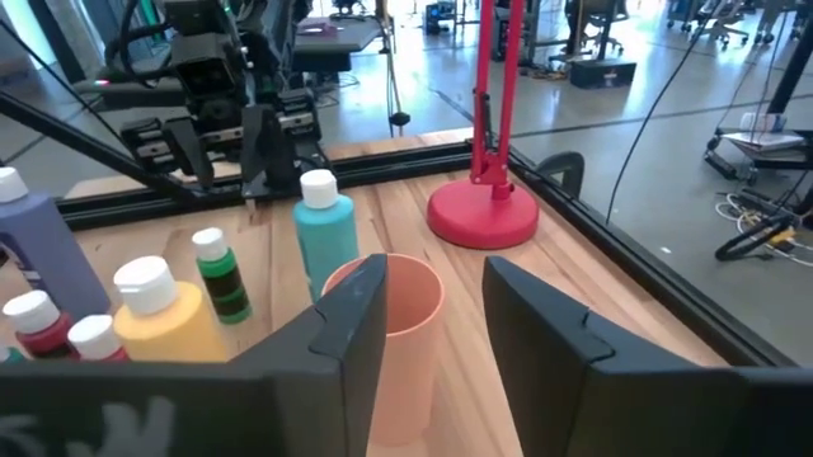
Query: If a zoomed-in crop is centered on the small blue paint bottle located at (x=323, y=211) and I want it on the purple bottle located at (x=38, y=241) instead, which way do I slide the crop, right or left?
Options: right | left
Result: left
Query: Is pulling the purple bottle located at (x=38, y=241) to the right in the photo a way to move it away from the green paint bottle located at (x=219, y=268)?
Options: yes | no
Result: no
Query: Compared with the left side of the image, does the right side show more or less of the white cap located at (x=142, y=278)?
Options: less | more
Result: less
Query: To slide the green paint bottle located at (x=219, y=268) toward the centre of the photo, which side of it should I push, left or right?
Options: right | left
Result: left
